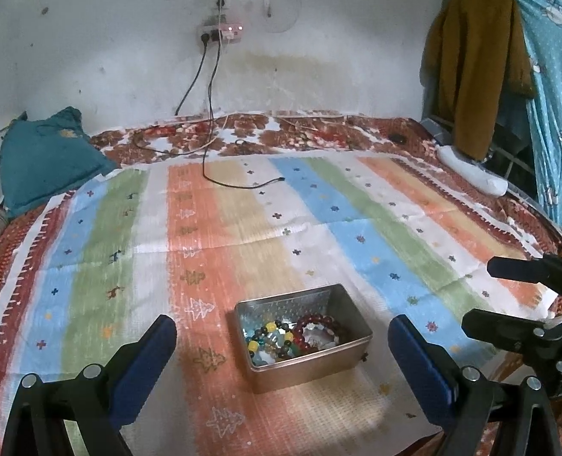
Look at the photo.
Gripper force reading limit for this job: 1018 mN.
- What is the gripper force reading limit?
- 1018 mN
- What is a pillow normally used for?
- Resting the head on
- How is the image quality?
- Fairly clear and adequately lit
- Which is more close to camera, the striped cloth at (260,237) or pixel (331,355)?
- pixel (331,355)
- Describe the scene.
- A bed with a colorful striped sheet stands against a pale wall, with an open metal container of beads on it. A teal pillow lies on the left, and a brown garment hangs on the right near a blue patterned curtain. Black gripper parts show at the lower edges, and a dark cable runs down from the wall onto the bed.
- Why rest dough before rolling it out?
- Resting relaxes the gluten, so the dough rolls out more easily without springing back.
